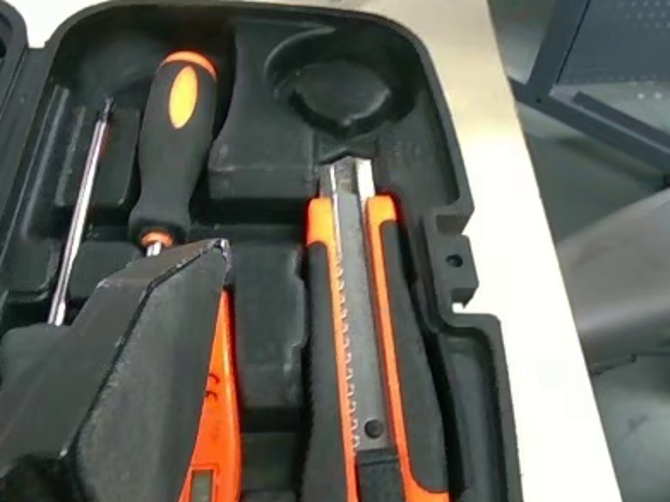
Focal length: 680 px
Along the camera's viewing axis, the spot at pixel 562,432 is 19.6 centimeters out.
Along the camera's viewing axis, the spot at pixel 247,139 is 23.1 centimeters out.
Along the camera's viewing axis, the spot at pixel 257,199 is 22.4 centimeters out.
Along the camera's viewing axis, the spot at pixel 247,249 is 20.6 centimeters out.
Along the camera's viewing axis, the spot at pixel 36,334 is 18.0 centimeters out.
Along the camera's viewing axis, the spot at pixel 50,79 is 23.7 centimeters out.
